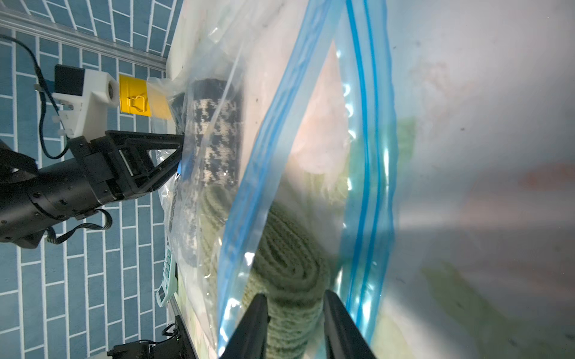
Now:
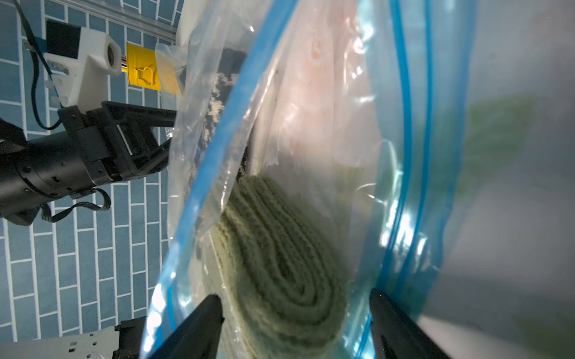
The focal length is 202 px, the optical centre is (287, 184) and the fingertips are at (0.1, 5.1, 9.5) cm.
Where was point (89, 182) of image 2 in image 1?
[94, 202]
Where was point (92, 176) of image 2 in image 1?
[98, 196]
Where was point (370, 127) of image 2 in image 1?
[326, 142]
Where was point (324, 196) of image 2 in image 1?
[297, 199]
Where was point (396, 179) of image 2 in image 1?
[346, 180]
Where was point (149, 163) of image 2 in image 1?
[148, 181]
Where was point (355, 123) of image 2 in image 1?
[316, 139]
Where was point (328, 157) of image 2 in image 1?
[298, 167]
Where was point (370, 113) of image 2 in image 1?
[326, 132]
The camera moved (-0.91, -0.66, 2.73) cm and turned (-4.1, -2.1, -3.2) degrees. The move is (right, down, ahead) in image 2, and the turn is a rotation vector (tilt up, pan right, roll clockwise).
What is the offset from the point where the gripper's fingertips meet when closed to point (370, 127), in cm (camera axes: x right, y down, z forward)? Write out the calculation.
In image 1: (326, 142)
Lens distortion: small
Corrected for the turn = (326, 142) rotated by (4.1, 2.1, 3.2) degrees = (337, 129)
Disparity in x = 337 - 370 = -33 px
Pixels from centre = 337 - 287 = 50 px
Depth = (focal length × move right - pixels from centre × move ahead) / disparity = (202 × (-0.91) - 50 × 2.73) / (-33) = (-183.82 - 136.5) / (-33) = -320.32 / (-33) = 9.7 cm
Right of the camera ≈ 3.9 cm
Down from the camera ≈ -2.5 cm
From the fingertips = (right, down, depth) - fingertips = (3.9, -2.5, 9.7) - (0.1, 5.1, 9.5) = (3.8, -7.6, 0.2) cm
Would closing now pinch that exact spot? no
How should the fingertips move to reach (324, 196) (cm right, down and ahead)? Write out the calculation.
In image 1: (297, 199)
Lens distortion: small
Corrected for the turn = (297, 199) rotated by (4.1, 2.1, 3.2) degrees = (304, 185)
Disparity in x = 304 - 324 = -20 px
Pixels from centre = 304 - 287 = 17 px
Depth = (focal length × move right - pixels from centre × move ahead) / disparity = (202 × (-0.91) - 17 × 2.73) / (-20) = (-183.82 - 46.41) / (-20) = -230.23 / (-20) = 11.5 cm
Right of the camera = (x - centre x) × depth / focal length = (324 - 287) × 11.5 / 202 = 2.1 cm
Down from the camera = (y - centre y) × depth / focal length = (196 - 184) × 11.5 / 202 = 0.7 cm
From the fingertips = (right, down, depth) - fingertips = (2.1, 0.7, 11.5) - (0.1, 5.1, 9.5) = (2.0, -4.4, 2.0) cm
Would closing now pinch that exact spot? no
